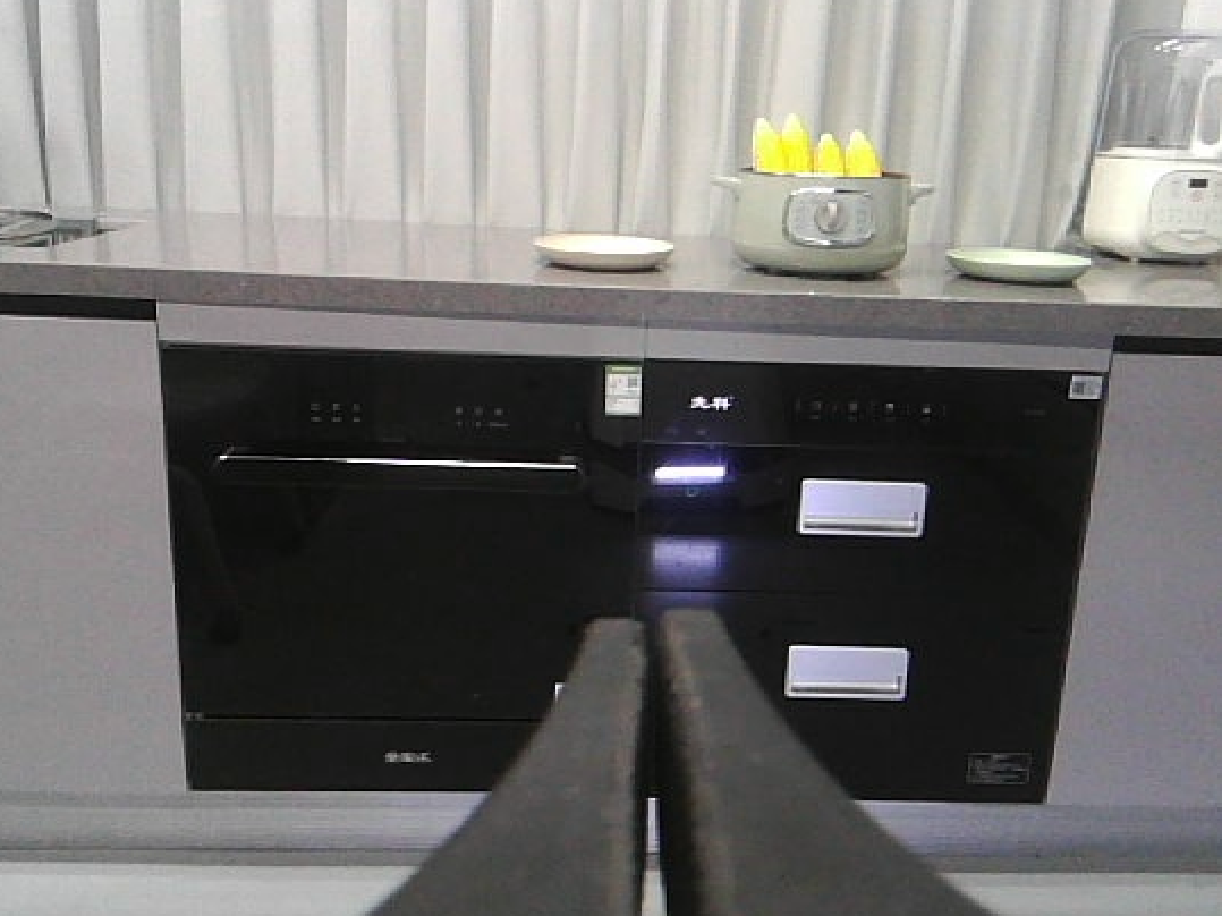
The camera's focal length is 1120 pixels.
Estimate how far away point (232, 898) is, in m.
1.47
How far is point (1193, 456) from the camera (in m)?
1.45
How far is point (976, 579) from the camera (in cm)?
149.1
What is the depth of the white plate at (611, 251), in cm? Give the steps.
True size ≈ 17.9 cm
Edge pixels: (538, 251), (672, 251)
Size in the image = 672 - 538 = 134 px
Depth = focal length × true size / size in the image = 1120 × 17.9 / 134 = 149.6 cm
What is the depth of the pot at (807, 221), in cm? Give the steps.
True size ≈ 22.9 cm
Edge pixels: (734, 219), (906, 225)
Size in the image = √((906 - 734)² + (225 - 219)²) = 172 px
Depth = focal length × true size / size in the image = 1120 × 22.9 / 172 = 149.1 cm
